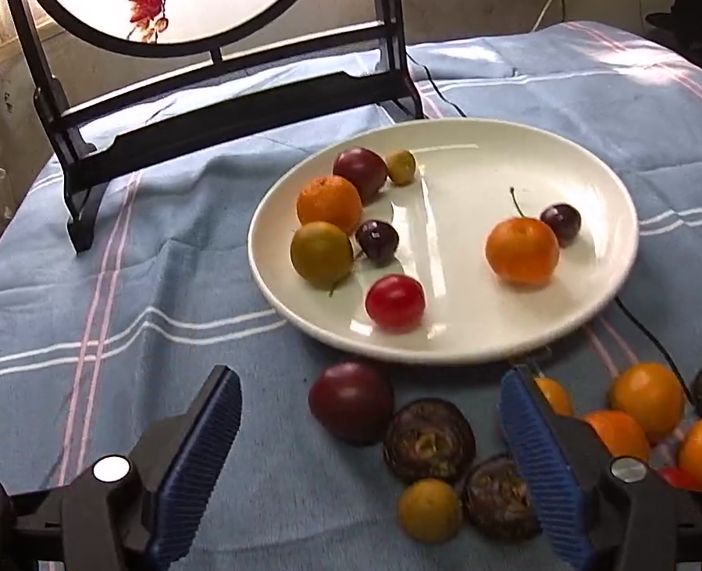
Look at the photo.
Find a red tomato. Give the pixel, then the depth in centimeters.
(394,301), 25 cm
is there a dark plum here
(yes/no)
Yes.
